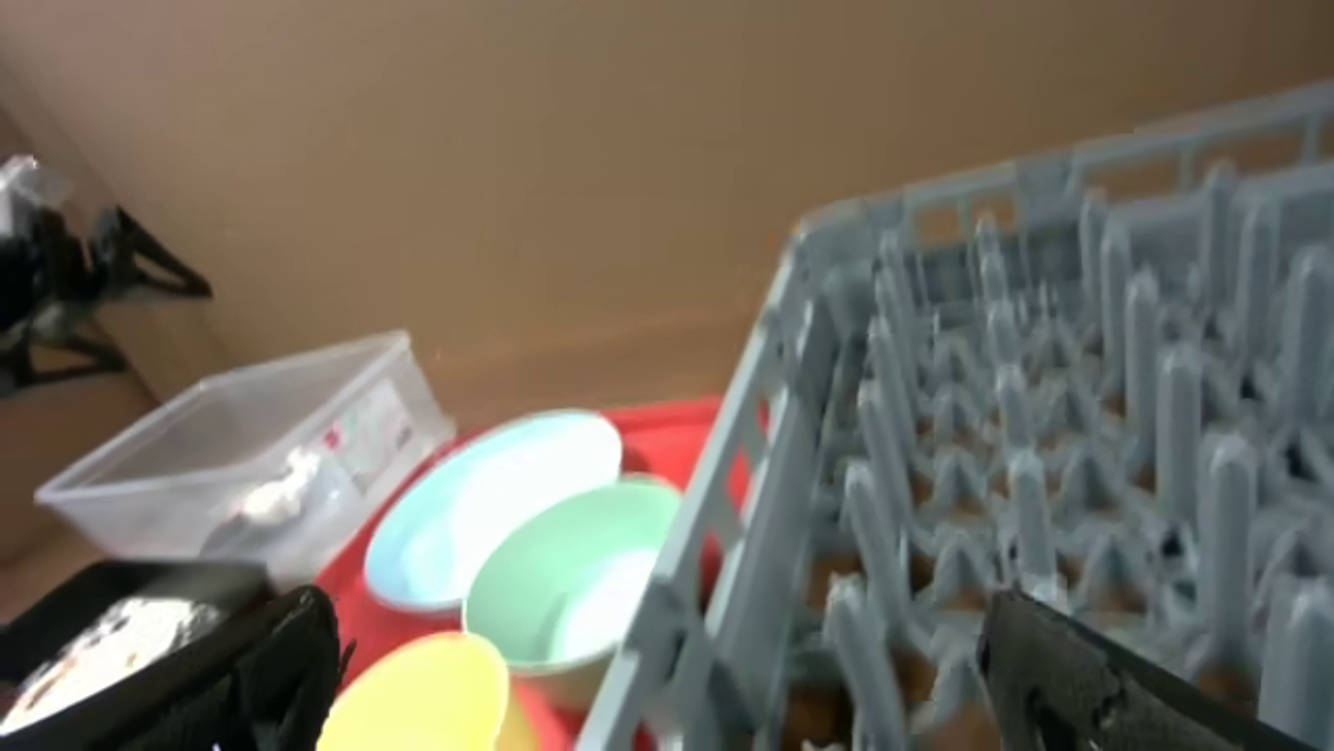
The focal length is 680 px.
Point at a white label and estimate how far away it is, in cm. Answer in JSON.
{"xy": [372, 430], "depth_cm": 51.4}
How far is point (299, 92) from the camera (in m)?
0.699
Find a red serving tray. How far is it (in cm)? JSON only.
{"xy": [663, 428], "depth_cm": 48.1}
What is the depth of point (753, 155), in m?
0.583
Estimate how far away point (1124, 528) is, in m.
0.268
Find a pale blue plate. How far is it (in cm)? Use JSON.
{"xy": [549, 455], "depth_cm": 49.4}
